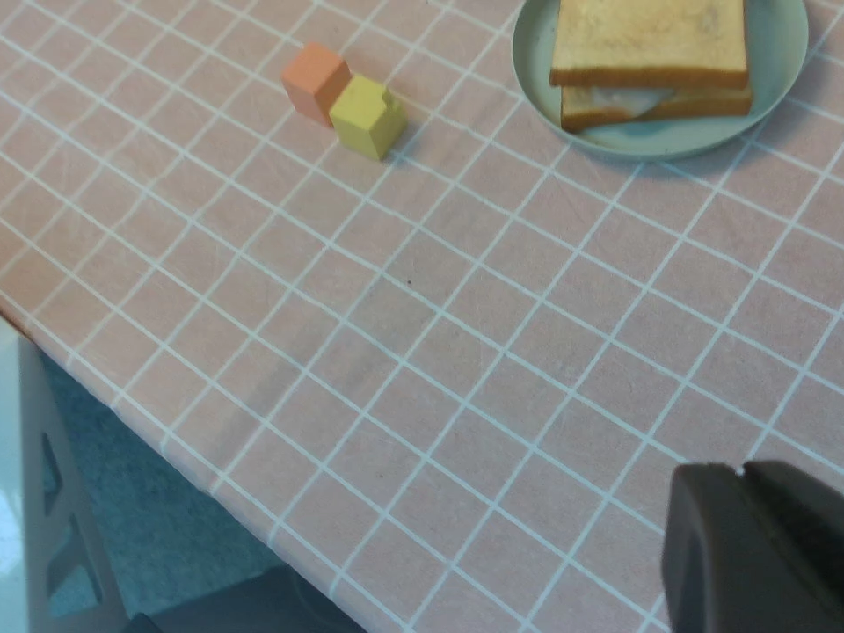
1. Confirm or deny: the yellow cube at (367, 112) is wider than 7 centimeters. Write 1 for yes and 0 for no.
0
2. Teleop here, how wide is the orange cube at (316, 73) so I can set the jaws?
roughly 4.1 centimeters
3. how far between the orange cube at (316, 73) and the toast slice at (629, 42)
It comes to 21.0 centimeters.
